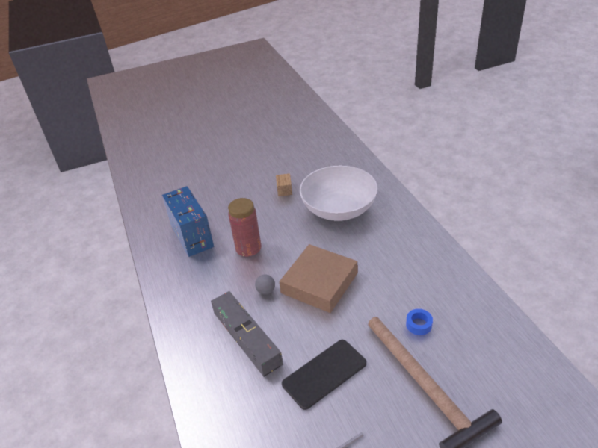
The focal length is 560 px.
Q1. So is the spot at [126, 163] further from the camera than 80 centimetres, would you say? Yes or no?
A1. yes

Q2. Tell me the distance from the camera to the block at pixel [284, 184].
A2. 141.8 centimetres

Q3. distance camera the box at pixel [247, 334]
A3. 105.9 centimetres

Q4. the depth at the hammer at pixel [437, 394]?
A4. 95.3 centimetres

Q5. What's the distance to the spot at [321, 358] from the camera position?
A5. 104.4 centimetres

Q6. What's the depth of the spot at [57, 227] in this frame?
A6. 243.9 centimetres

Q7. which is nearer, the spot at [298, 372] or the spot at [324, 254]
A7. the spot at [298, 372]

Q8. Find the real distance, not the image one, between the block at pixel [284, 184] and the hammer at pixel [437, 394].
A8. 66.7 centimetres

